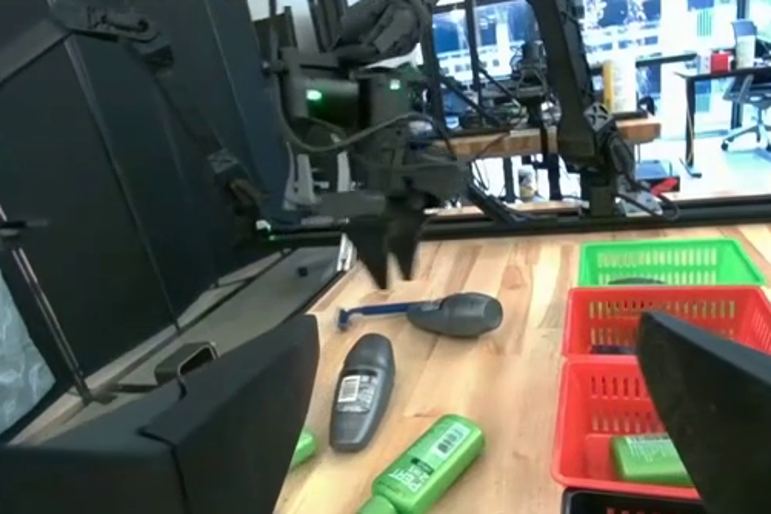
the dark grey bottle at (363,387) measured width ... 4.3 cm
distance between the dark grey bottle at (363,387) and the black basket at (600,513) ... 21.0 cm
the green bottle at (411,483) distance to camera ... 30.6 cm
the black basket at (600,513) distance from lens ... 24.3 cm
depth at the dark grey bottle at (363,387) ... 39.9 cm
